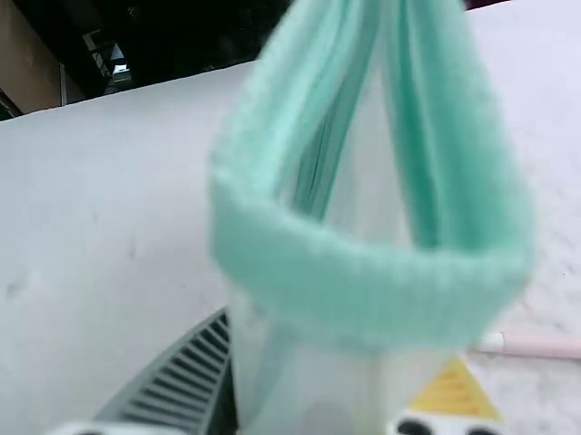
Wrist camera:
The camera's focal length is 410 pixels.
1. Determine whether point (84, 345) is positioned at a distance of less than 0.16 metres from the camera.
No.
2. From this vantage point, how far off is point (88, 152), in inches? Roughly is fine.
That's 14 inches.
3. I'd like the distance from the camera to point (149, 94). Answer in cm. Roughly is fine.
40 centimetres, roughly.
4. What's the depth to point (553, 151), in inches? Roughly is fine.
Around 12 inches.
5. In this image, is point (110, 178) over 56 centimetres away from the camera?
No.
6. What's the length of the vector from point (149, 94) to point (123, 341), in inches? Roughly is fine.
I get 10 inches.
